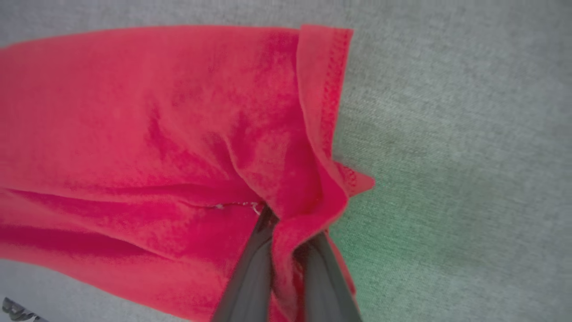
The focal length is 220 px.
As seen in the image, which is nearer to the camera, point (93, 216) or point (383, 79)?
point (383, 79)

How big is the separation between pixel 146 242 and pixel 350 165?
0.113m

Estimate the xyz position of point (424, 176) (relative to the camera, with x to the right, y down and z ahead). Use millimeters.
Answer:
(62, -1, 99)

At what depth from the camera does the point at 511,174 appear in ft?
0.309

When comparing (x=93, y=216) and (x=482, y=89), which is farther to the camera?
(x=93, y=216)

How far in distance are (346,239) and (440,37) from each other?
98 millimetres

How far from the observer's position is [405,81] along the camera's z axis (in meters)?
0.094

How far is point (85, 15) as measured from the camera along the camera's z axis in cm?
10.9

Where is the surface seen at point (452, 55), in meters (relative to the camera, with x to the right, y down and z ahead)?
(0.070, -0.051, 0.091)

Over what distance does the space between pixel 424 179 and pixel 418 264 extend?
1.63 inches

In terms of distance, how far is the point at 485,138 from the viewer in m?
0.093

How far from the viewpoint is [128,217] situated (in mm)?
121

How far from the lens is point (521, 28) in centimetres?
8.7

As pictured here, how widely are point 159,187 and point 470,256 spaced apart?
0.518 ft

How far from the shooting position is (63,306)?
6.05 inches

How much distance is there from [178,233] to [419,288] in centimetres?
12.6

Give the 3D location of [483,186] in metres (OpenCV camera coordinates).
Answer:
(0.088, 0.004, 0.096)

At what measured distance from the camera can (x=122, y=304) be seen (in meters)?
0.141

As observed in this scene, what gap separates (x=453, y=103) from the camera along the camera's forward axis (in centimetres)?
9.3

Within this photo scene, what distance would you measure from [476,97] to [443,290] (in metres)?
0.091
